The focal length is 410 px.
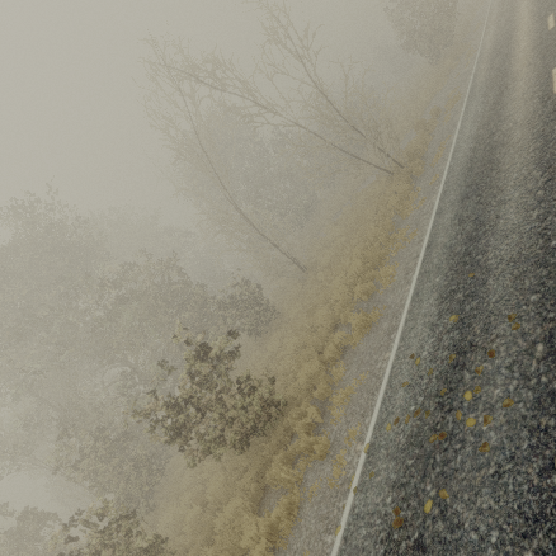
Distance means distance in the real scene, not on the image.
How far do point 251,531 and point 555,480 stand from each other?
5.93 metres

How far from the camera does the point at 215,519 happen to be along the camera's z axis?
394 inches

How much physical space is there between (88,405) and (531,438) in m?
19.5

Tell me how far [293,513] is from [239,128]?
28.7 meters

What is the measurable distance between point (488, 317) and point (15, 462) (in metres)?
21.2

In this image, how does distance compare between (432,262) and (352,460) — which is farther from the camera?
(432,262)

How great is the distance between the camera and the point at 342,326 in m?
12.0

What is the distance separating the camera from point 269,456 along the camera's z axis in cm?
1014

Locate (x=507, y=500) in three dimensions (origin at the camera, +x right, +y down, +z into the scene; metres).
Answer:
(2.22, 2.14, 3.97)

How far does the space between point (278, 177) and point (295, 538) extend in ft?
89.3

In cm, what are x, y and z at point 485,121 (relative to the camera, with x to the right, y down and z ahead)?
(617, -467, 1164)

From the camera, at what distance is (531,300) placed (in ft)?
17.5

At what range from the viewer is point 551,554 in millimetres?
3358

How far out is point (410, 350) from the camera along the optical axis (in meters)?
7.37

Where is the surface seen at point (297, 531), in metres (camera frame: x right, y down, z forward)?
(0.36, 4.41, 7.32)

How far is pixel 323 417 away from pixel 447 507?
15.9ft

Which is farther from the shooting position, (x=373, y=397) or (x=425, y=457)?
(x=373, y=397)

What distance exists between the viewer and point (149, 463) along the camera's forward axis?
16223 mm

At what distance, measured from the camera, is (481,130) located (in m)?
11.4

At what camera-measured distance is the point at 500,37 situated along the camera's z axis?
1685 centimetres

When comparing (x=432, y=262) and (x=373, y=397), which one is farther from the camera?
(x=432, y=262)

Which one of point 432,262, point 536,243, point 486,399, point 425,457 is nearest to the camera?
point 486,399

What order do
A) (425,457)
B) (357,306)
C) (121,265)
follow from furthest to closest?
(121,265)
(357,306)
(425,457)
